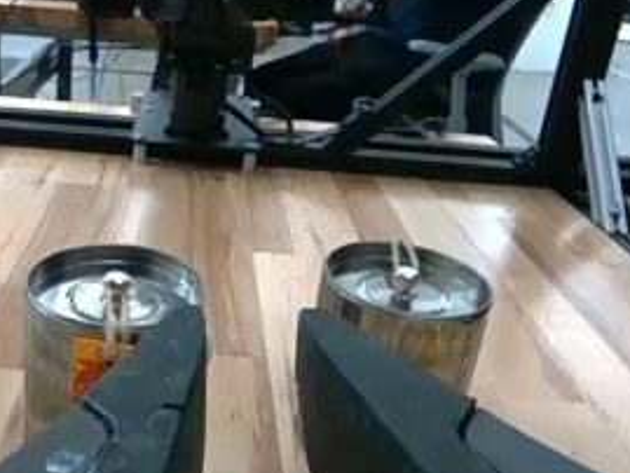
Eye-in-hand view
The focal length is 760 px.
In camera coordinates, the surface at (563,12) has a depth of 0.876 m.
Of the surface at (382,401) and the surface at (293,153), nearest the camera position is the surface at (382,401).
The distance from the camera to the surface at (76,464) is 0.061 m.
When the surface at (497,312) and the surface at (52,146) are compared by camera distance, the farther is the surface at (52,146).
The surface at (284,237) lies at roughly 0.621 m from the camera.
